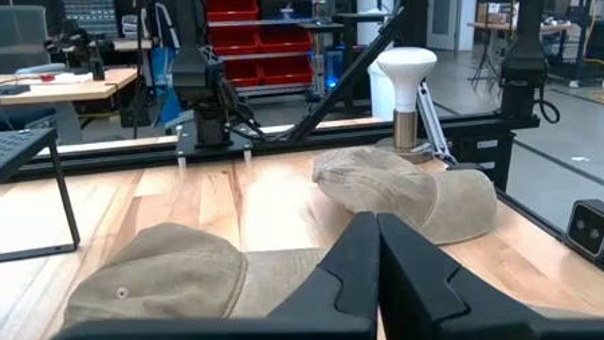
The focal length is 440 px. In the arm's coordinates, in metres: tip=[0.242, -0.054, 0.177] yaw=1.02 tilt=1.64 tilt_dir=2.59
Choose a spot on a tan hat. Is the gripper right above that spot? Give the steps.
Tan hat: at (444, 202)
Spot straight below the gripper: below the image
Gap right in the image: about 0.104 m
Gap up in the image: about 0.351 m
Image right, in the arm's axes = (cos(yaw), sin(yaw)) = (cos(1.02), sin(1.02)) = (0.523, 0.852)
Image up, in the arm's axes = (-sin(yaw), cos(yaw)) = (-0.852, 0.523)
Move = gap right * image right + gap up * image up = 0.104 * (0.523, 0.852) + 0.351 * (-0.852, 0.523) = (-0.245, 0.272) m
Goal = tip + move = (0.242, -0.054) + (-0.245, 0.272) = (-0.003, 0.218) m
Distance to move = sqrt((-0.245)^2 + 0.272^2) = 0.366 m
Lined up (within 0.02 m)? 0.366 >= 0.02, so no
